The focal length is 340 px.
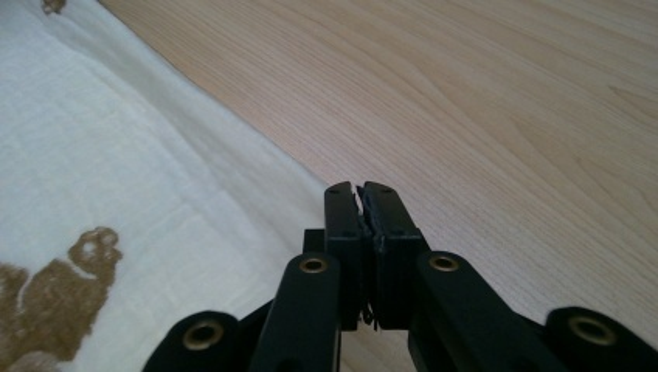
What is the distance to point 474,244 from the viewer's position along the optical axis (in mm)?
137

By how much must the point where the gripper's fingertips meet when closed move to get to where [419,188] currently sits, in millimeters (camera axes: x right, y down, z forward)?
(32, -5, 39)

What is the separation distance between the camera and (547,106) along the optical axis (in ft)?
0.567

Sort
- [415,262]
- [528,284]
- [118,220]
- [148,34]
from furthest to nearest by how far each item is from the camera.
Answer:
[148,34] → [118,220] → [528,284] → [415,262]

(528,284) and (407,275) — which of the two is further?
(528,284)

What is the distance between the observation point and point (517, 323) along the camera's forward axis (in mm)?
52

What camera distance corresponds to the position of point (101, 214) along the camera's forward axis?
15.0 cm

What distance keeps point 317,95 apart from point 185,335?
14.9 cm

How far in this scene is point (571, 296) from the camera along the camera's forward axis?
12.5 centimetres

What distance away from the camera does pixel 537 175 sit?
15.2cm

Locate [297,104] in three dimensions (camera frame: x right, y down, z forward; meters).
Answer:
(-0.017, -0.043, 0.180)

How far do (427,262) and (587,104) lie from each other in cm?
16.5

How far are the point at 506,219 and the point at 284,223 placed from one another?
0.094 m

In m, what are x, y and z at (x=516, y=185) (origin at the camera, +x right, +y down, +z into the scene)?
(0.084, 0.000, 0.150)

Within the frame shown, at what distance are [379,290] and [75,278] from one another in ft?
0.428

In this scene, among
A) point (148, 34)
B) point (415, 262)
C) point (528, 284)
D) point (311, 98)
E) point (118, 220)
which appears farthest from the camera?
point (148, 34)

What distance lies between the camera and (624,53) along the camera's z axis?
190 millimetres

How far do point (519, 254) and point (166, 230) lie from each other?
0.481 feet

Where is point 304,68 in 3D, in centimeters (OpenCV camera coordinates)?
(-1.4, -6.7, 19.4)

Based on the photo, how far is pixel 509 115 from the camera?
171 mm

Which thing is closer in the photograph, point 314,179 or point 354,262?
point 354,262

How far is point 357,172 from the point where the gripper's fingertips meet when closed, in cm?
4.6

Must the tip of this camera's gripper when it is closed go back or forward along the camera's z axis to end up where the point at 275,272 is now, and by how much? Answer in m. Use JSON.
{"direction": "forward", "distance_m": 0.022}

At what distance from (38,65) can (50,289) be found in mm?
152

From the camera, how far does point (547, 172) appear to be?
0.501ft

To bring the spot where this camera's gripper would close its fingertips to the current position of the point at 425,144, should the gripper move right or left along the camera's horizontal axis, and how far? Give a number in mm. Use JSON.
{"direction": "right", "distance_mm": 38}

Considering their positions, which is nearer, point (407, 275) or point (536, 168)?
point (407, 275)
